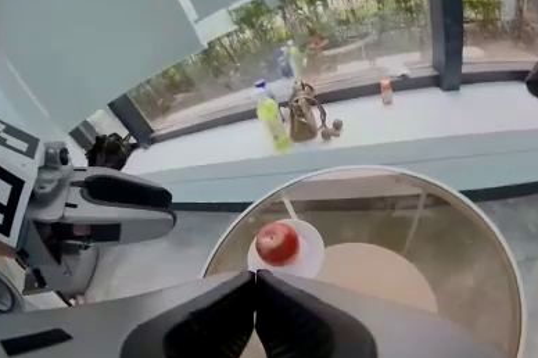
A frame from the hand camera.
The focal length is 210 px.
For a two-finger grasp, how wide is the apple at pixel column 276, row 243, in inches?
3.2 inches
For this image, determine the depth of the apple at pixel column 276, row 243. Answer in inches.
14.3 inches
